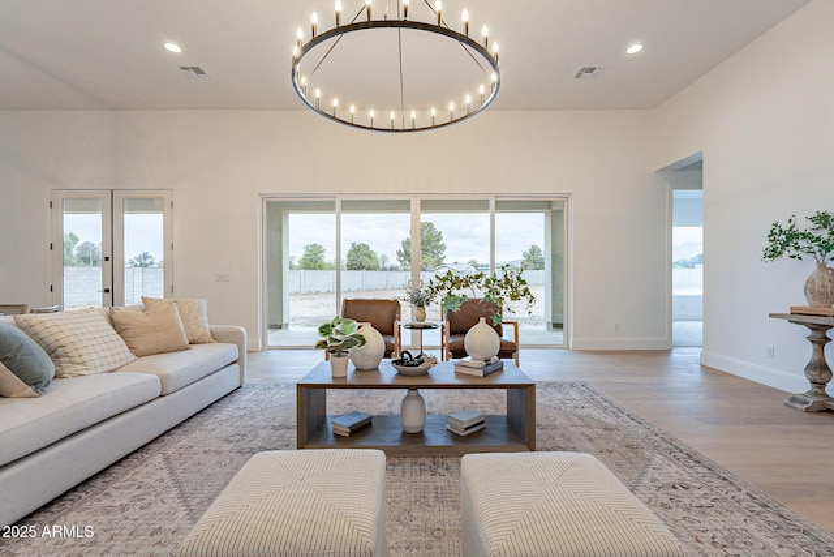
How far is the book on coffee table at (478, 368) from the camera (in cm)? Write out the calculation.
Endpoints: (454, 370), (503, 367)
Real span ≈ 30.7 cm
Span in the image = √((503 - 454)² + (370 - 367)²) = 49 px
Focal length ≈ 410 px
Depth = focal length · real span / span in the image = 410 · 30.7 / 49 = 256.9 cm
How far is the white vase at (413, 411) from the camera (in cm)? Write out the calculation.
Endpoints: (413, 389), (413, 434)
Real span ≈ 28.6 cm
Span in the image = 434 - 389 = 45 px
Depth = focal length · real span / span in the image = 410 · 28.6 / 45 = 260.6 cm
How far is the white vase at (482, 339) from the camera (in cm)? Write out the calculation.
Endpoints: (482, 317), (482, 361)
Real span ≈ 28.6 cm
Span in the image = 361 - 317 = 44 px
Depth = focal length · real span / span in the image = 410 · 28.6 / 44 = 266.5 cm
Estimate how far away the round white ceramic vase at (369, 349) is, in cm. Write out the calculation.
Endpoints: (366, 322), (366, 371)
Real span ≈ 31.8 cm
Span in the image = 371 - 322 = 49 px
Depth = focal length · real span / span in the image = 410 · 31.8 / 49 = 266.1 cm
